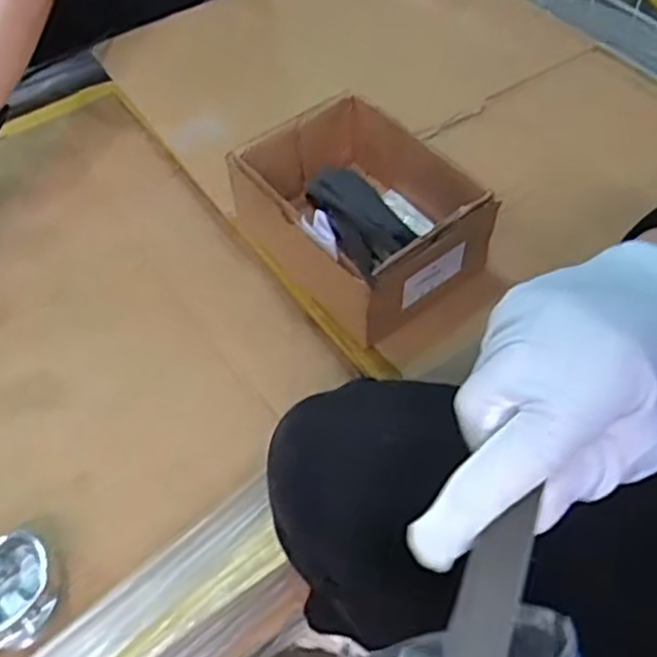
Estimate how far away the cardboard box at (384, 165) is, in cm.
64.6
